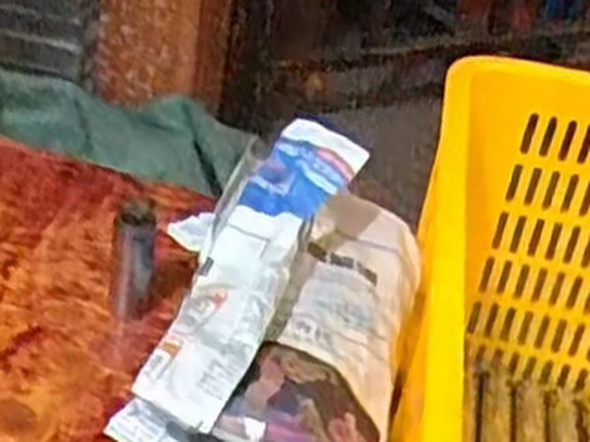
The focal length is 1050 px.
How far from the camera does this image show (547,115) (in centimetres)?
82.9

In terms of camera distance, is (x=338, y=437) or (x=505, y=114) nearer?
(x=338, y=437)

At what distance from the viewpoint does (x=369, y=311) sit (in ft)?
2.06

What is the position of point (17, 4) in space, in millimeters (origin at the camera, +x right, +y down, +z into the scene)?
(-525, -412, 1933)

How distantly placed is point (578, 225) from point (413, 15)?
159.0 centimetres

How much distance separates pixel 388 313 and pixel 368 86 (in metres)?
1.83

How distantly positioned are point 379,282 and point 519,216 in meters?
0.26

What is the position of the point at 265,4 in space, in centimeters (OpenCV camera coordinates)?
(-6.0, -44.9, 217.3)

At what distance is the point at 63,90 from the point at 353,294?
0.75 meters

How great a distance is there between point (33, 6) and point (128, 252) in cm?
143.5

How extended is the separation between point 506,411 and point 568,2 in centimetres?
186.6

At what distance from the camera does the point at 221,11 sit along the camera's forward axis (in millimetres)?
1996

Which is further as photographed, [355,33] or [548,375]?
[355,33]

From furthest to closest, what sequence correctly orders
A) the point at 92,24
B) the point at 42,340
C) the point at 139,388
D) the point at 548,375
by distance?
1. the point at 92,24
2. the point at 548,375
3. the point at 42,340
4. the point at 139,388

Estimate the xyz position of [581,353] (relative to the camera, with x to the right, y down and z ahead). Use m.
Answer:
(0.239, 0.111, 0.942)

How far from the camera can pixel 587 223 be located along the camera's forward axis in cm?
87.3

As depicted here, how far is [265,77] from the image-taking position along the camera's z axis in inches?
90.20

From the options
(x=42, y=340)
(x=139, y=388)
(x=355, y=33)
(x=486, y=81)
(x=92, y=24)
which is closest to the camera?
(x=139, y=388)

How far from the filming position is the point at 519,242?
2.927 ft

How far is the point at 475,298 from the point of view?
92.7 centimetres

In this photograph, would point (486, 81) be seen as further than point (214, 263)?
Yes

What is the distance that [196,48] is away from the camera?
78.34 inches

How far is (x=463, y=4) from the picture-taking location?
2.56 m
